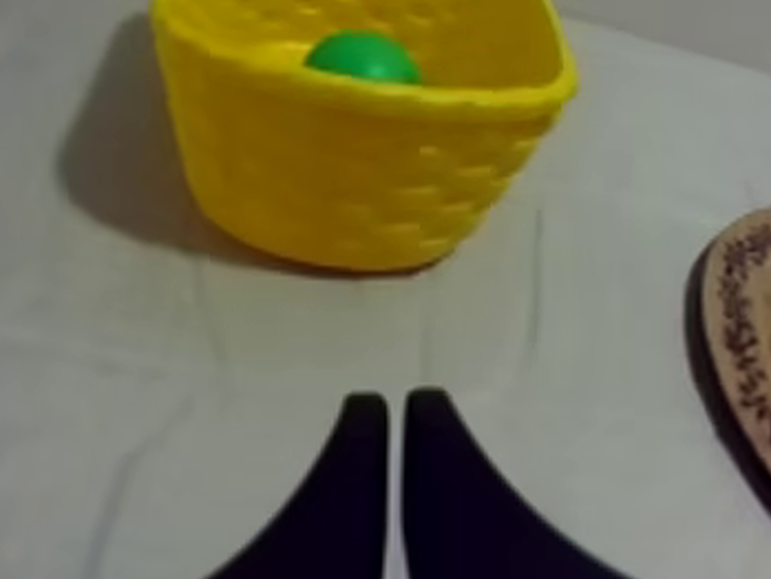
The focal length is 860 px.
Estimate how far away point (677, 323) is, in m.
0.445
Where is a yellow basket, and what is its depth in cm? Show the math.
Position in the image: (352, 182)
Opposite edges: (152, 14), (537, 143)
Size in pixels = √((537 − 152)² + (143 − 14)²) = 406 px
True size ≈ 17.3 cm
Distance from the camera = focal length × true size ÷ size in pixels = 860 × 17.3 ÷ 406 = 36.6 cm
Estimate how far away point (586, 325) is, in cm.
42.8
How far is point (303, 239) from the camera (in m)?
0.390
